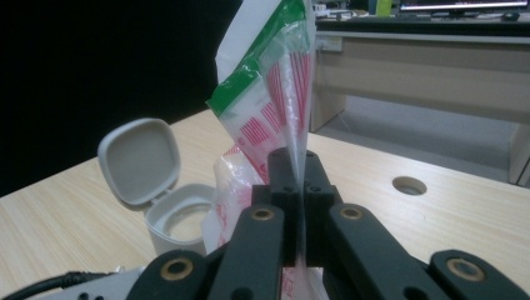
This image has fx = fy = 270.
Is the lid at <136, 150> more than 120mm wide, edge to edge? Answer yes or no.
No

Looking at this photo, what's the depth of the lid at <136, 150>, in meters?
Approximately 0.250m

